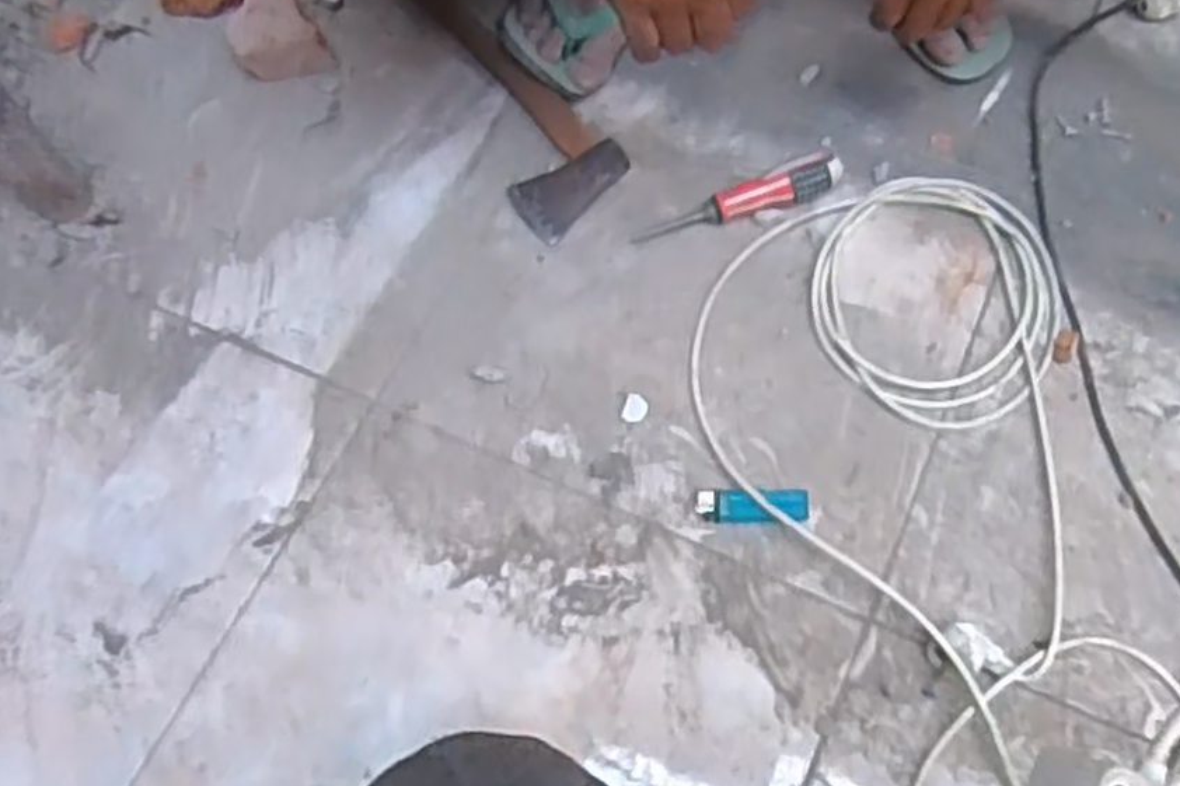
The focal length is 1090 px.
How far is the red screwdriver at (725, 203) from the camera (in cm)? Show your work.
Edge pixels: (636, 243), (842, 163)
True size across the view ≈ 18.0 cm
Size in pixels = √((842 - 636)² + (243 - 163)²) = 221 px
Distance = focal length · true size / size in pixels = 1090 · 18.0 / 221 = 88.8 cm
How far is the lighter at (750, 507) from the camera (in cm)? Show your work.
Edge pixels: (694, 506), (810, 506)
True size across the view ≈ 8.4 cm
Size in pixels = 810 - 694 = 116 px
Distance = focal length · true size / size in pixels = 1090 · 8.4 / 116 = 78.9 cm
